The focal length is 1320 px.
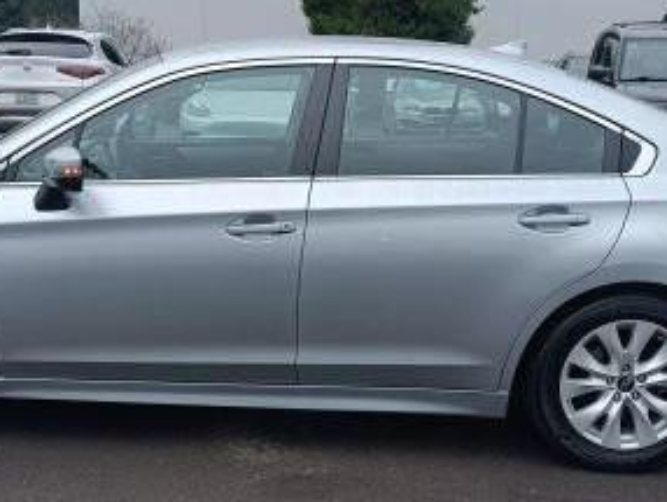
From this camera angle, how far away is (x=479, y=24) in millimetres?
40998

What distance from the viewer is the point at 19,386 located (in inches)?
207

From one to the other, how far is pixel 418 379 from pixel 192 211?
1109 millimetres

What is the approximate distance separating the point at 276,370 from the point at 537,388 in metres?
1.03

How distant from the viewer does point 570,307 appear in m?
5.24

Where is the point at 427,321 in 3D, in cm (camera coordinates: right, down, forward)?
(37, 27, 516)

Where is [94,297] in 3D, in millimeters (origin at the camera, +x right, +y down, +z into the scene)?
(-939, 183, 5134)

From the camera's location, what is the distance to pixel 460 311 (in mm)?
5157

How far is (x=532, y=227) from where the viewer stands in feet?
16.9

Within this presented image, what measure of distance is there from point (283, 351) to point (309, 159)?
76 cm

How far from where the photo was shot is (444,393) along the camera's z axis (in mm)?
5252

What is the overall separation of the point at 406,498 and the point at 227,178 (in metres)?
1.42

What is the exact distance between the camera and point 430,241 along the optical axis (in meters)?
5.12

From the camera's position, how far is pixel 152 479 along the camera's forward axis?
5.02m

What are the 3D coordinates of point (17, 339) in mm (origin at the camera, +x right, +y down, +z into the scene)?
(-1261, 353, 5192)

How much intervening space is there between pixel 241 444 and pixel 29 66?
35.4 feet

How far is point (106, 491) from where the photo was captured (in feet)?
16.0

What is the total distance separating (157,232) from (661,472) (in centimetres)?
223
